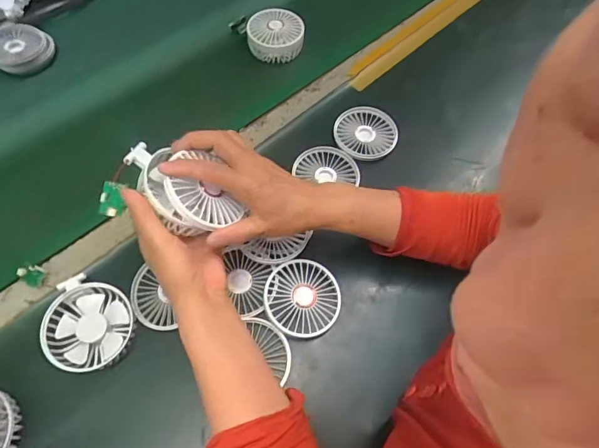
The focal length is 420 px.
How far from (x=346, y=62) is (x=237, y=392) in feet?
1.700

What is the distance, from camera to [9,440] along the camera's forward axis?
15.03 inches

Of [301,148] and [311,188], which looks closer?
[311,188]

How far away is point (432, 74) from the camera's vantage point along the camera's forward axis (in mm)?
682

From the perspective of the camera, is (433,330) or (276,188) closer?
(276,188)

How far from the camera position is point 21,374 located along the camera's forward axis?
426 millimetres

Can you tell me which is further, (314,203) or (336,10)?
(336,10)

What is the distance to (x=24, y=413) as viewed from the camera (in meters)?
0.411

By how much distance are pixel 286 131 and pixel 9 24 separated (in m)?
0.448

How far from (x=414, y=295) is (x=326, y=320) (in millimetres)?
113

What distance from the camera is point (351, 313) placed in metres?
0.483

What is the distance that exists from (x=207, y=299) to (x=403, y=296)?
0.778 feet

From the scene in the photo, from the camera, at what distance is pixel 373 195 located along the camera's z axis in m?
0.455

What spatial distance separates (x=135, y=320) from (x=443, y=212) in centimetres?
35.5

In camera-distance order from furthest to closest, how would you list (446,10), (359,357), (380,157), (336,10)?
1. (336,10)
2. (446,10)
3. (380,157)
4. (359,357)

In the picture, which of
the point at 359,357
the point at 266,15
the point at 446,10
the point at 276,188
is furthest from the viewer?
the point at 446,10

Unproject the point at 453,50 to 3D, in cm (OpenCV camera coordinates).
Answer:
(26.2, -29.6, 71.3)

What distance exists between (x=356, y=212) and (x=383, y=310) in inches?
5.19

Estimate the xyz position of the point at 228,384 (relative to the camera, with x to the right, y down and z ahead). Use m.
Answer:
(-0.061, 0.137, 0.358)

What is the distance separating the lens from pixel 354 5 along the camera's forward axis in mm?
892

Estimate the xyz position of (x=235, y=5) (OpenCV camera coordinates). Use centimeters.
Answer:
(-13.0, -44.4, 84.8)

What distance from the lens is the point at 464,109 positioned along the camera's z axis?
26.16 inches

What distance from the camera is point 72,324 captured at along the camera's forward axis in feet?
1.457
